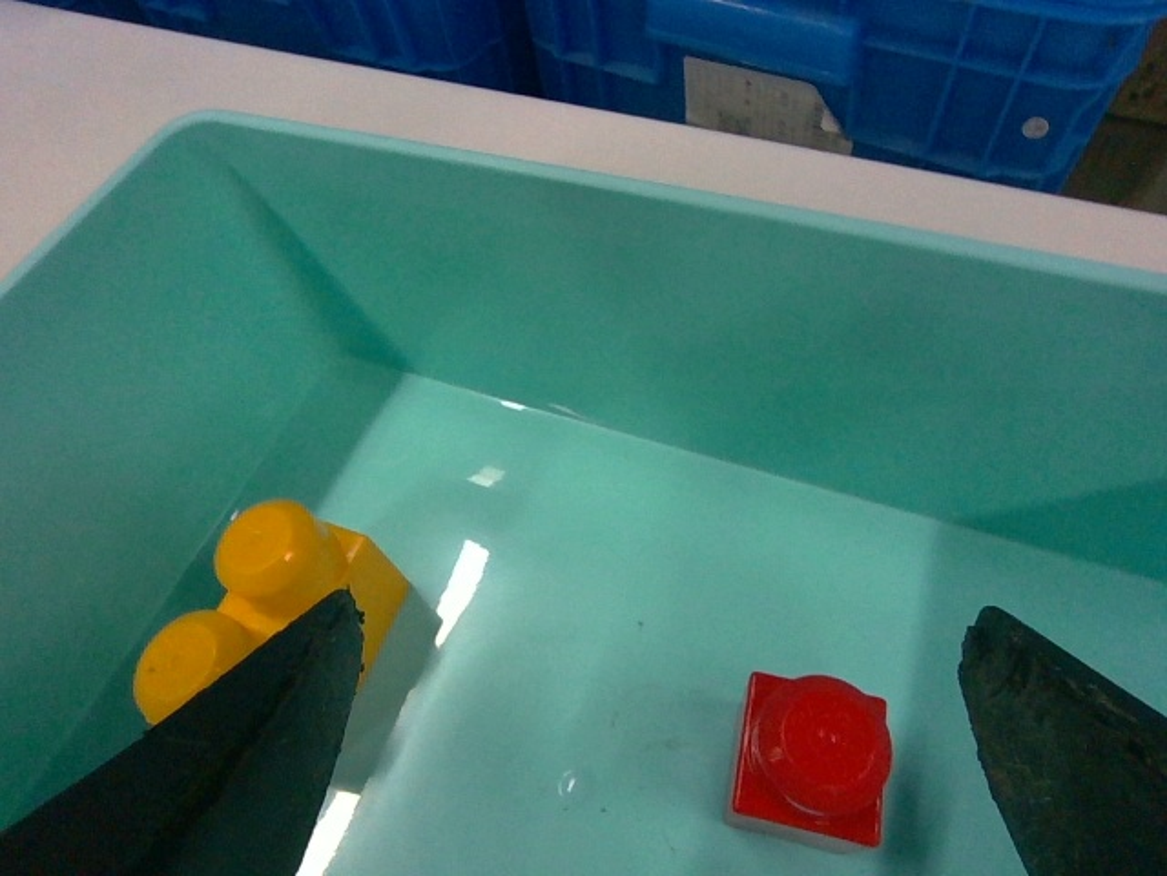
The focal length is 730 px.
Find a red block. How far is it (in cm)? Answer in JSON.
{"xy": [815, 756], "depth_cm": 14.5}
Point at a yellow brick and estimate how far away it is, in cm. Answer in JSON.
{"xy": [276, 592], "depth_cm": 18.0}
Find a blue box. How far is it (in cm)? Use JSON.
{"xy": [602, 274], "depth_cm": 19.3}
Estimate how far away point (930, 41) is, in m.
0.31
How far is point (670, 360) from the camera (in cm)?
21.1
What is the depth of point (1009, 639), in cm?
9.0
